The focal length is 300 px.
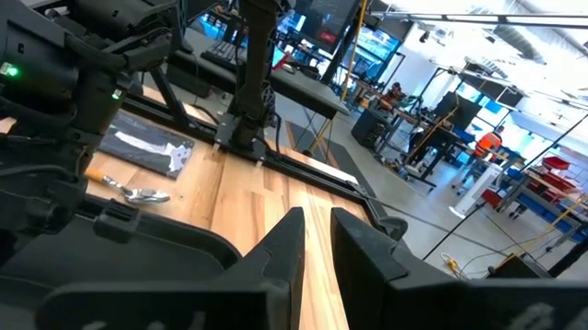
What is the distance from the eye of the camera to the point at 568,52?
4.253 m

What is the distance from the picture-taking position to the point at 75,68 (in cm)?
22.6

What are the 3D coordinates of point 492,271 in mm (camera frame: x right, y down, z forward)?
(1462, 785, 2175)

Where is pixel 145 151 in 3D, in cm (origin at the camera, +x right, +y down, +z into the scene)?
(-26.8, -2.4, 53.5)

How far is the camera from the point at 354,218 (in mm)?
92

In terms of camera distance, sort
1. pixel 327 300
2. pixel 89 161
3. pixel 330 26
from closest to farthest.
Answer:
pixel 89 161 → pixel 327 300 → pixel 330 26

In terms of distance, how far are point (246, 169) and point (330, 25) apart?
0.654 metres

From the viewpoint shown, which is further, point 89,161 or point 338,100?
point 338,100

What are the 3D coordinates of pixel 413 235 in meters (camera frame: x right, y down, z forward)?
(1.220, 0.723, 3.042)

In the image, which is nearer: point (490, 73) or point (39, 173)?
point (39, 173)

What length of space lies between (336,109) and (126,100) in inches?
29.23

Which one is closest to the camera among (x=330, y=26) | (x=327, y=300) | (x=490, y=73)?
(x=327, y=300)

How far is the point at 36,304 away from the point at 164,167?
0.951 feet

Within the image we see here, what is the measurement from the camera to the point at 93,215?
36.4cm

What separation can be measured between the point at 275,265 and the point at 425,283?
0.099 feet

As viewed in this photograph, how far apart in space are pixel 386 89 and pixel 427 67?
2.637 ft

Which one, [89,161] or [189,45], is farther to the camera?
[189,45]

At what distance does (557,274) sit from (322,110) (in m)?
2.996

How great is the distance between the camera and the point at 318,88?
1.278 meters

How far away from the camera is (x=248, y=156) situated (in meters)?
0.700

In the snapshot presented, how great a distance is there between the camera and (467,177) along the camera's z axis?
195.62 inches

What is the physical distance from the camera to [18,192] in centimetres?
20.8

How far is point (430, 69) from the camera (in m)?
5.269
